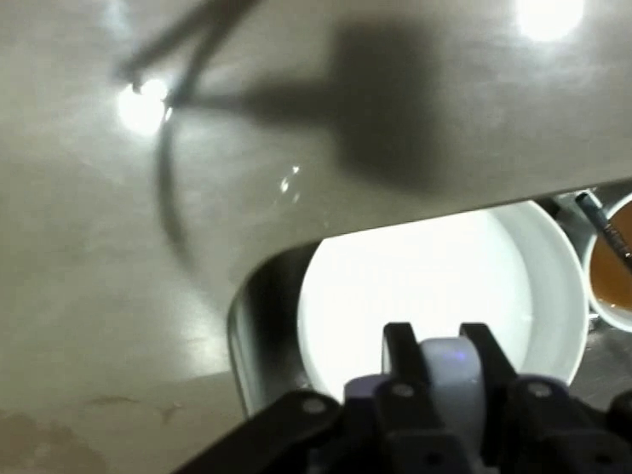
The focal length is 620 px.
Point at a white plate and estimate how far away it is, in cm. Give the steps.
Location: (477, 266)
Edge pixels: (298, 309), (583, 289)
Apparent span = √((583 − 298)² + (309 − 289)²) = 286 px
True span ≈ 15.9 cm
Distance = focal length × true span ÷ apparent span = 620 × 15.9 ÷ 286 = 34.5 cm
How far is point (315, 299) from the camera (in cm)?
34.2
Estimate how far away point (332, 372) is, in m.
0.352
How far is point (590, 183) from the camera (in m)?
0.212
